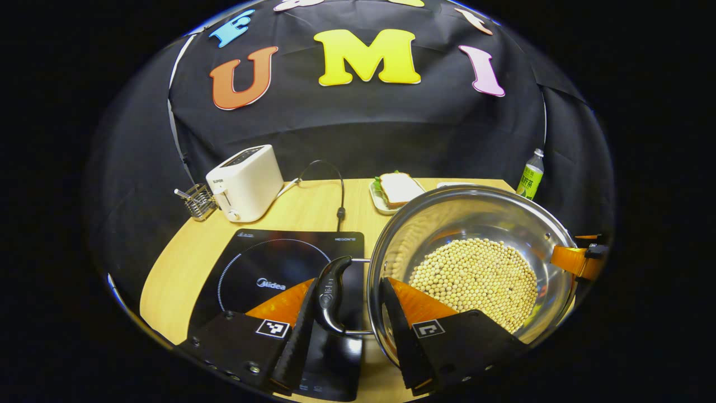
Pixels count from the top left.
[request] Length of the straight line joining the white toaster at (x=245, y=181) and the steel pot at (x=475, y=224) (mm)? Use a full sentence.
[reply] As the crow flies, the white toaster at (x=245, y=181) to the steel pot at (x=475, y=224) is 450 mm.
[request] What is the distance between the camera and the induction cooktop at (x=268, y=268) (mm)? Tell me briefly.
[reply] The induction cooktop at (x=268, y=268) sits 235 mm from the camera.
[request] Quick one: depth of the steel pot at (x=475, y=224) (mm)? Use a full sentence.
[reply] The distance from the camera to the steel pot at (x=475, y=224) is 207 mm.
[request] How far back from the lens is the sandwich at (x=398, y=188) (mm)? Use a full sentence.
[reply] Looking through the camera, the sandwich at (x=398, y=188) is about 433 mm away.
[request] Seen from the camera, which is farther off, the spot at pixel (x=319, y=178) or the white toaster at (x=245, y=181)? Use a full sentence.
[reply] As for the spot at pixel (x=319, y=178) and the white toaster at (x=245, y=181), the farther away is the spot at pixel (x=319, y=178).
